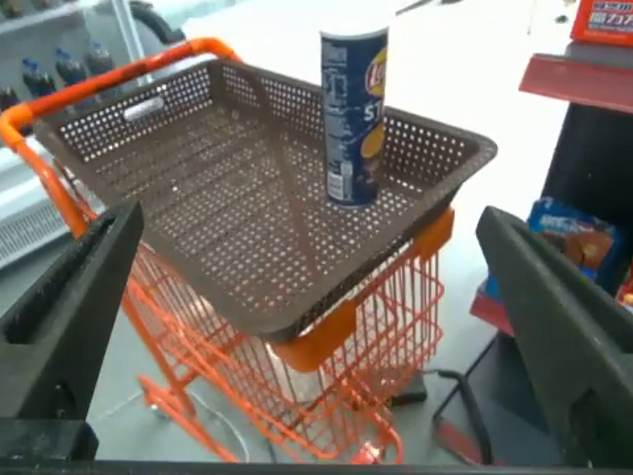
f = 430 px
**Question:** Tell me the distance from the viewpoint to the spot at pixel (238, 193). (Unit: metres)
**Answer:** 0.56 m

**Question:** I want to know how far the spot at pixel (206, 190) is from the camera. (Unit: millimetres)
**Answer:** 568 mm

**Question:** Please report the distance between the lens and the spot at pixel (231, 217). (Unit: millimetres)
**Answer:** 534 mm

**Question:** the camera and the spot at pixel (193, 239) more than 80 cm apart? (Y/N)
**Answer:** N

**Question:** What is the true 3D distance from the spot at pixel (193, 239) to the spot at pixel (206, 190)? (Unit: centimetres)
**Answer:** 8 cm

